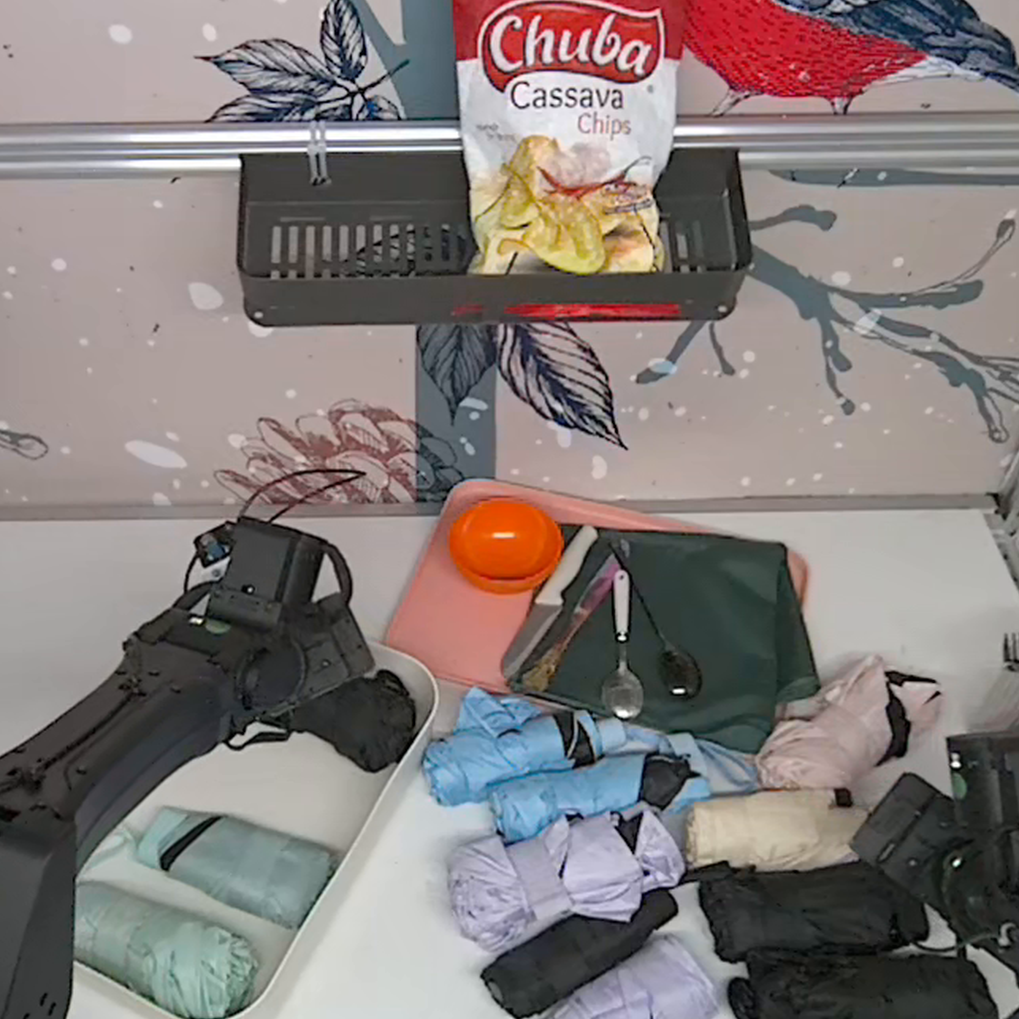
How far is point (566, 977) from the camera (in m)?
0.859
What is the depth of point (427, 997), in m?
0.897
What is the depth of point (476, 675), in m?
1.088
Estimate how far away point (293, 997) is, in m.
0.898
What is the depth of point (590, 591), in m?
1.157
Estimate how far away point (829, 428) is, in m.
1.226
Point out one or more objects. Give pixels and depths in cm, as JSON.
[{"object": "dark green cloth", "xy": [709, 634], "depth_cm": 110.5}, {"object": "orange plastic bowl", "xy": [498, 547], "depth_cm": 114.5}, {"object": "metal spoon", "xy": [622, 693], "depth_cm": 107.8}, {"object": "pink plastic tray", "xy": [468, 493], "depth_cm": 123.8}]
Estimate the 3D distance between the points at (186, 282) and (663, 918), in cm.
71.0
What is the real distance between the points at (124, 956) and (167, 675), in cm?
32.6
